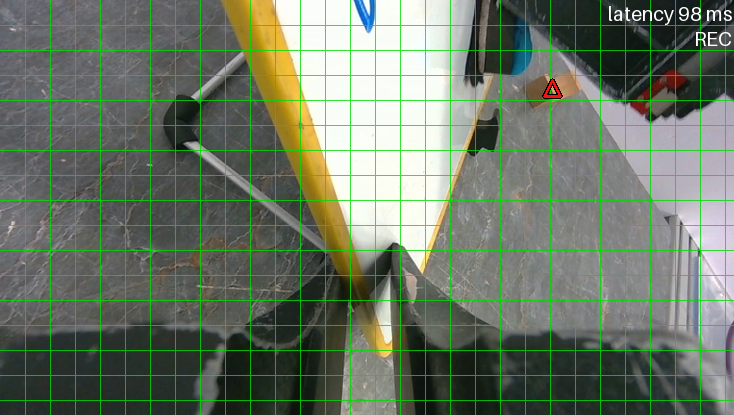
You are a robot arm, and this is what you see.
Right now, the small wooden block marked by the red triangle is 32.3 cm from the gripper tips.
